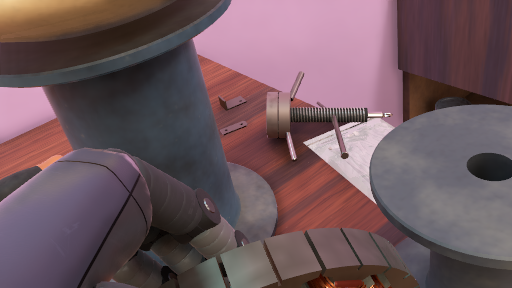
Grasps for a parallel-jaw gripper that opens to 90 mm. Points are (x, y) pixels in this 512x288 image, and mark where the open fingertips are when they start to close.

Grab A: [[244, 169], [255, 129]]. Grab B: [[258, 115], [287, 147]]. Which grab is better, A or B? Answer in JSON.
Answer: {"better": "B", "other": "slips"}

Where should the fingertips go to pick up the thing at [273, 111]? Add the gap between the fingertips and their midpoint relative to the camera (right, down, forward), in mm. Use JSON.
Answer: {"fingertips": [[256, 137], [305, 131]], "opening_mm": 44, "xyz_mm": [22, -9, 427]}

